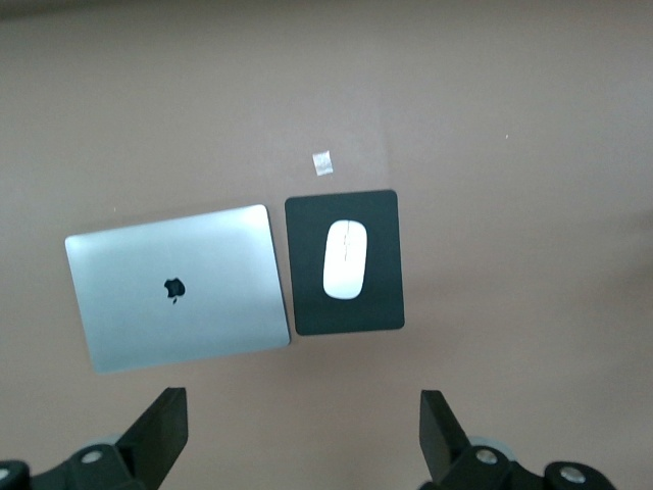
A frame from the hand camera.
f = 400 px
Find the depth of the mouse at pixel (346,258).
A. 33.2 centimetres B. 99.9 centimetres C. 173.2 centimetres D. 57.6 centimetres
D
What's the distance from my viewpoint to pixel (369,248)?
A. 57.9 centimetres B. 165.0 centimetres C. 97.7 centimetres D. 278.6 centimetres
A
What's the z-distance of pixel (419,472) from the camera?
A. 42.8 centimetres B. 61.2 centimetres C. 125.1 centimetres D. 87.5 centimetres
B
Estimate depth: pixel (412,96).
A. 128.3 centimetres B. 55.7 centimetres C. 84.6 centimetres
B
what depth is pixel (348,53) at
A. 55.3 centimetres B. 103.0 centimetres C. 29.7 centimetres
A
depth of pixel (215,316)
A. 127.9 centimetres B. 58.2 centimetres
B
